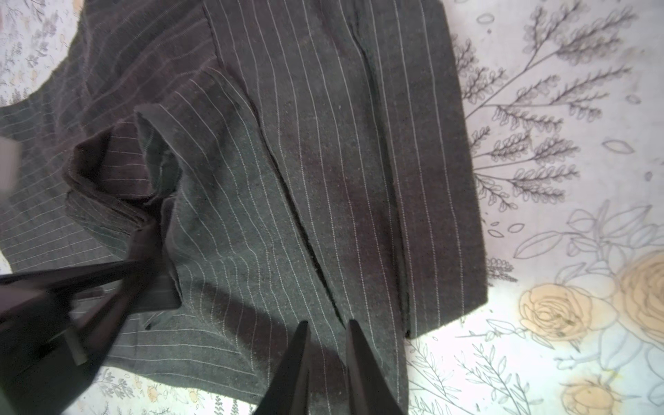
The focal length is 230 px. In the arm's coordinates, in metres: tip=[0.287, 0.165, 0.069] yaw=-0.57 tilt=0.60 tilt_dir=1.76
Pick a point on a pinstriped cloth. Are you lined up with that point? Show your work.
Pinstriped cloth: pixel (264, 121)
Spot straight below the gripper: (357, 292)
Error right in the image ≈ -0.057 m
Error up in the image ≈ 0.095 m
Image right, in the arm's axes = (cos(yaw), sin(yaw)) = (cos(-0.57), sin(-0.57)) = (0.842, -0.540)
Image up, in the arm's axes = (-sin(yaw), cos(yaw)) = (0.540, 0.842)
Move = error right * image right + error up * image up = -0.057 * (0.842, -0.540) + 0.095 * (0.540, 0.842) = (0.003, 0.111) m
New position = tip + move = (0.287, 0.165) + (0.003, 0.111) = (0.290, 0.276) m
Length of the move = sqrt(0.003^2 + 0.111^2) = 0.111 m
Lined up (within 0.02 m)? 0.111 >= 0.02, so no
